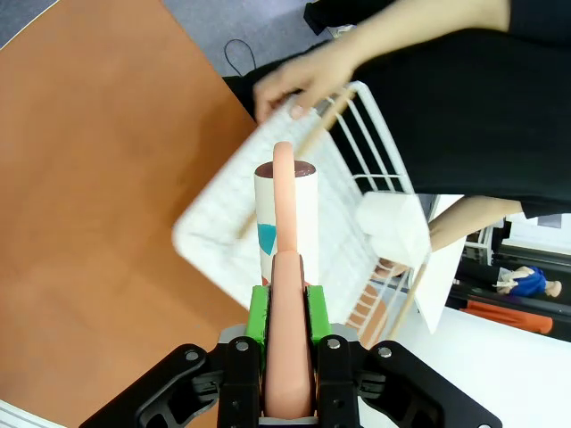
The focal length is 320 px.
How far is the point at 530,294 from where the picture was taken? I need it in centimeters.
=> 286.5 centimeters.
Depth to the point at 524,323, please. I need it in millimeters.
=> 1821 millimeters.
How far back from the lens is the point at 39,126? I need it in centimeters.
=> 29.7 centimeters.
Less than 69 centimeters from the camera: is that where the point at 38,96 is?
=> Yes.
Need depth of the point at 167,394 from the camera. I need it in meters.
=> 0.083 meters.
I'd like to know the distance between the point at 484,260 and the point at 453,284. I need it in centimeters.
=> 60.5 centimeters.
